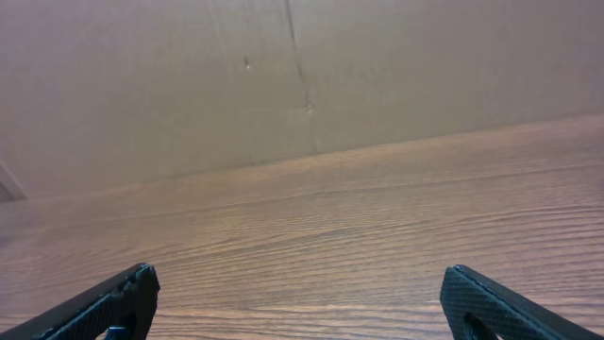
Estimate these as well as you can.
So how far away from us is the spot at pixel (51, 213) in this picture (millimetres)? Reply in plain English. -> Somewhere near 709 millimeters.
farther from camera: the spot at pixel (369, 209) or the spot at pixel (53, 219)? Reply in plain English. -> The spot at pixel (53, 219) is the farther one.
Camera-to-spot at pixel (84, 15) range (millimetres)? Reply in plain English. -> About 596 millimeters from the camera.
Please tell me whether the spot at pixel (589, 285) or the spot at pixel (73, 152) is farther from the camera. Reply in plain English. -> The spot at pixel (73, 152) is further away.
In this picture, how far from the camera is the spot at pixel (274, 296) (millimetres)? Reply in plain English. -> Its depth is about 335 millimeters.
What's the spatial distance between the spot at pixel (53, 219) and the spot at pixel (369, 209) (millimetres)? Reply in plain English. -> 694 millimeters or so.
